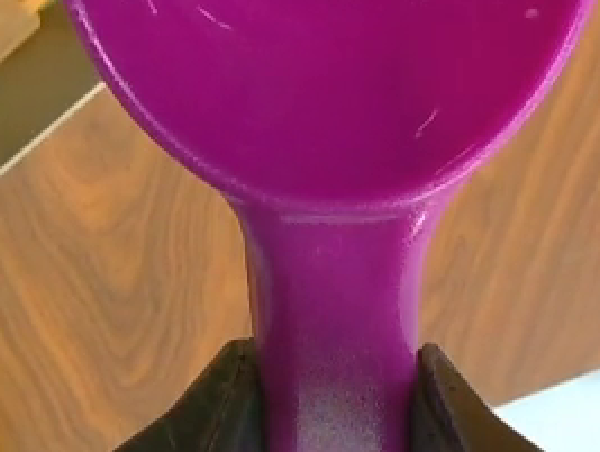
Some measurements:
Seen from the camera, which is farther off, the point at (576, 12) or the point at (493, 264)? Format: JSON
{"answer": "point at (493, 264)"}
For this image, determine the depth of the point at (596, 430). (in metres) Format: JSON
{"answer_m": 0.796}
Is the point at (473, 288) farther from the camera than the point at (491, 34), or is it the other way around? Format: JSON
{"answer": "point at (473, 288)"}
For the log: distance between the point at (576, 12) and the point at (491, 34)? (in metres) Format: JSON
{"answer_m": 0.009}
